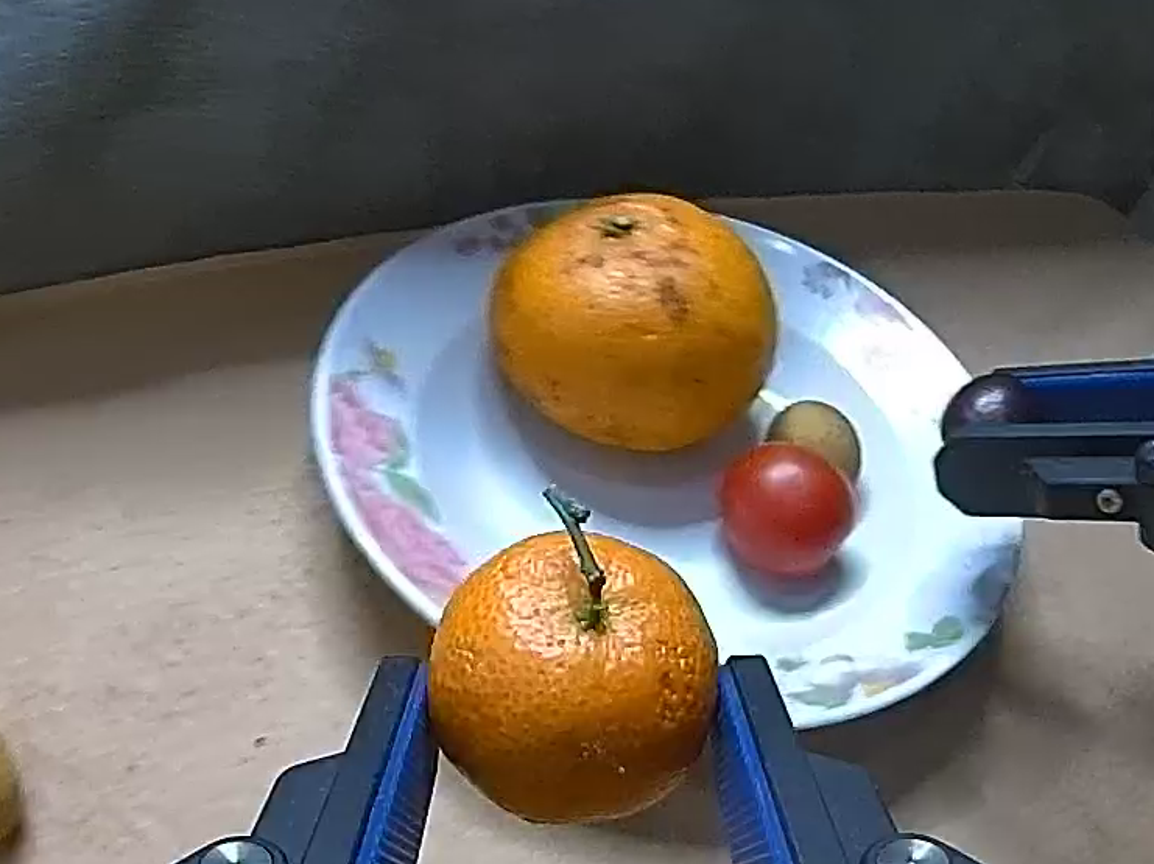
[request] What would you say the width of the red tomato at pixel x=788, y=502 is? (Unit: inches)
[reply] 1.3 inches
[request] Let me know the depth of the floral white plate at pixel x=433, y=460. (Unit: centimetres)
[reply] 22.7 centimetres
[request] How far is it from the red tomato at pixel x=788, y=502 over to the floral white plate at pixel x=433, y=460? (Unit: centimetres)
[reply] 8.4 centimetres
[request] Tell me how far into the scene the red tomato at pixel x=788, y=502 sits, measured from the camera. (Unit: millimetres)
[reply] 217 millimetres
